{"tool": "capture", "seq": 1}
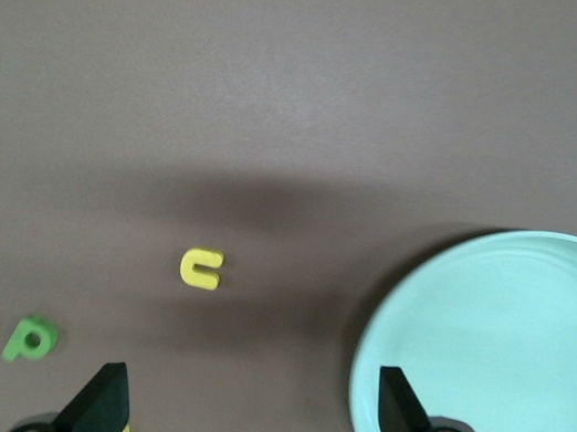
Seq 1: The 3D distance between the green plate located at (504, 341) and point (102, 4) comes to 12.6 in.
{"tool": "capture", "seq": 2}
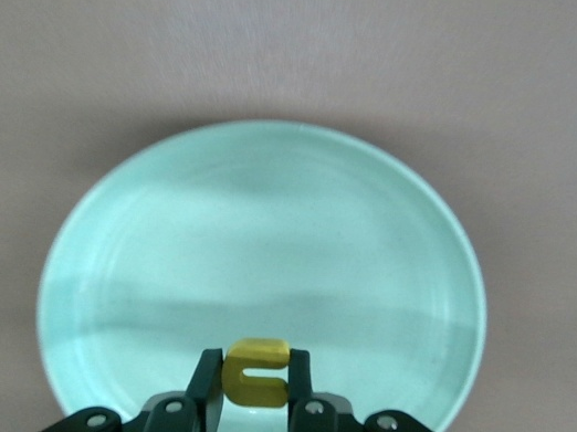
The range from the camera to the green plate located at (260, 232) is 7.9 in.
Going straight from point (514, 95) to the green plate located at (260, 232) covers 5.1 in.
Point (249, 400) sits 5.8 in from the camera.
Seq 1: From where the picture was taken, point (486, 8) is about 9.6 in away.
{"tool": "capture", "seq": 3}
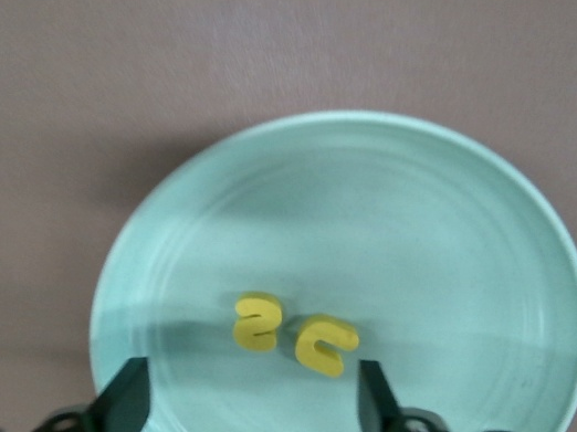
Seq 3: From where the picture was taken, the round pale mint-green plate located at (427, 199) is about 6.9 in away.
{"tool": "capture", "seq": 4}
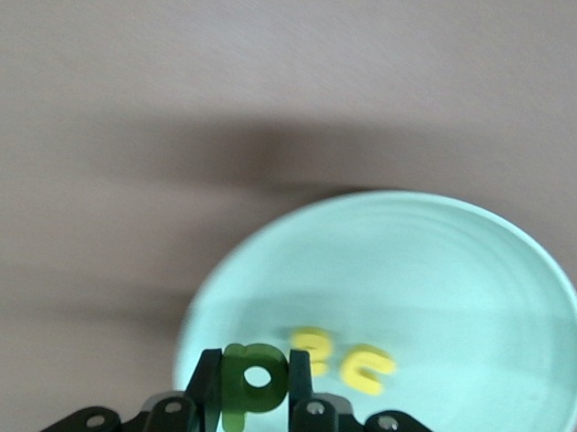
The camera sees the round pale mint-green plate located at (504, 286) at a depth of 8.4 in.
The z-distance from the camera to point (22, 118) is 7.9 in.
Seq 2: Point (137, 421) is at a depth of 4.6 in.
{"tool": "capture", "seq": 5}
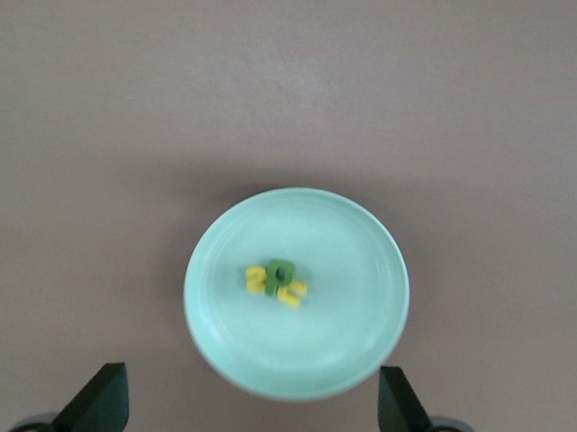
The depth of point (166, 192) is 15.1 in.
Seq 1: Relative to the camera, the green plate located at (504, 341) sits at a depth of 10.8 in.
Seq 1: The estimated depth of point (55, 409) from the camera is 11.2 in.
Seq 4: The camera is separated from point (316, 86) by 7.7 in.
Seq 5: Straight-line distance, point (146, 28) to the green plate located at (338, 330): 12.6 in.
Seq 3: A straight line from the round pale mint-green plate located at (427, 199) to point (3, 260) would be 7.3 in long.
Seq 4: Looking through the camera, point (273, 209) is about 8.3 in away.
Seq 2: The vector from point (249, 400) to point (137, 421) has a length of 1.7 in.
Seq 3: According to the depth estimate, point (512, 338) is 7.3 in from the camera.
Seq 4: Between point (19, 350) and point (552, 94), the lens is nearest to point (552, 94).
